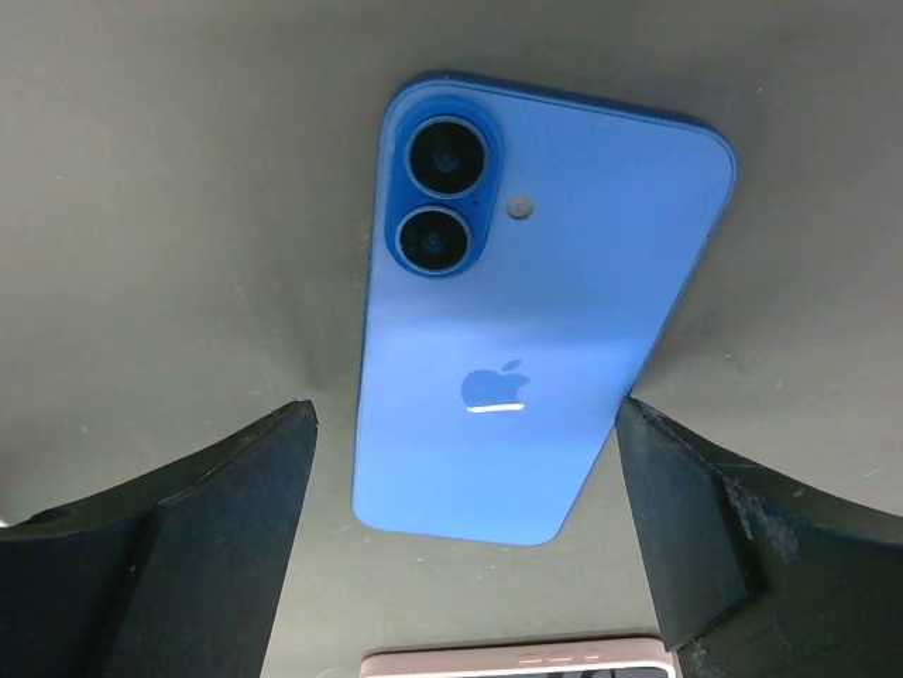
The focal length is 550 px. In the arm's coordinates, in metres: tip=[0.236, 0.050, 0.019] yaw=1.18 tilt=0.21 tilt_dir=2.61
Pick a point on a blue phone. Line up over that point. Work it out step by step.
Blue phone: at (543, 225)
Going straight down, the gripper lands at: (462, 402)
Gap right in the picture ≈ 0.018 m
Gap up in the picture ≈ 0.054 m
Picture right, in the arm's axes = (cos(yaw), sin(yaw)) = (cos(1.18), sin(1.18)) = (0.381, 0.925)
Picture up, in the arm's axes = (-sin(yaw), cos(yaw)) = (-0.925, 0.381)
Move = gap right × picture right + gap up × picture up = 0.018 × (0.381, 0.925) + 0.054 × (-0.925, 0.381) = (-0.043, 0.037) m
New position = tip + move = (0.236, 0.050) + (-0.043, 0.037) = (0.193, 0.087) m
Length of the move = √((-0.043)² + 0.037²) = 0.057 m
Lined up before the move (within 0.02 m)? 0.057 ≥ 0.02, so no
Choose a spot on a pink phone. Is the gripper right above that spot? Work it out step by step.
Pink phone: at (615, 657)
Going straight down, the gripper lands at: (462, 402)
Gap right in the picture ≈ 0.067 m
Gap up in the picture ≈ -0.156 m
Picture right, in the arm's axes = (cos(yaw), sin(yaw)) = (cos(1.18), sin(1.18)) = (0.381, 0.925)
Picture up, in the arm's axes = (-sin(yaw), cos(yaw)) = (-0.925, 0.381)
Move = gap right × picture right + gap up × picture up = 0.067 × (0.381, 0.925) + (-0.156) × (-0.925, 0.381) = (0.170, 0.003) m
New position = tip + move = (0.236, 0.050) + (0.170, 0.003) = (0.406, 0.053) m
Length of the move = √(0.170² + 0.003²) = 0.170 m
Lined up (within 0.02 m)? 0.170 ≥ 0.02, so no
